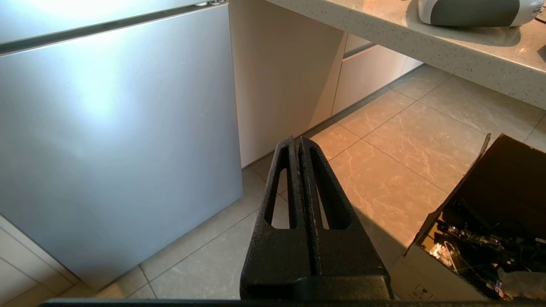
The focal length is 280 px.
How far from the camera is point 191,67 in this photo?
0.695m

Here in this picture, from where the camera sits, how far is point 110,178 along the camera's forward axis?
0.709 metres

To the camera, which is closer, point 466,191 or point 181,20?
point 181,20

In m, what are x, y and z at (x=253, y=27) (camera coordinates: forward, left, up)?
(0.841, 0.059, 0.376)

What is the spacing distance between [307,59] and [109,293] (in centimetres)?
110.1

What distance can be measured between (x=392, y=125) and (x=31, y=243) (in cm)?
161.5

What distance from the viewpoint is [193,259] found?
40.27 inches

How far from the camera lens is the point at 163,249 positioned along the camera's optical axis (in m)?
1.043

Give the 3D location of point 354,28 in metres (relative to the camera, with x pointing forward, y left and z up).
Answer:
(0.495, -0.146, 0.221)

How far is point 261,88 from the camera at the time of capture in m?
1.014

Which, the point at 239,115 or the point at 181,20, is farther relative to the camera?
the point at 239,115

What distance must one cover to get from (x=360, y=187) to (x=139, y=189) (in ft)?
3.000

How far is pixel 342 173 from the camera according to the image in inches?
51.99

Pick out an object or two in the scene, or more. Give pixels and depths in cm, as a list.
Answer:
- tiled floor [384, 171]: 133.5 cm
- cardboard box [482, 221]: 104.8 cm

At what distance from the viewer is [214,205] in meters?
1.087

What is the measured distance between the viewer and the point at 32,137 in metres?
0.546

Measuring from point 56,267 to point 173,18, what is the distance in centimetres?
83.8

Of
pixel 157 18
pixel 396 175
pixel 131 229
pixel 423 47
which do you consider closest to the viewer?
pixel 423 47
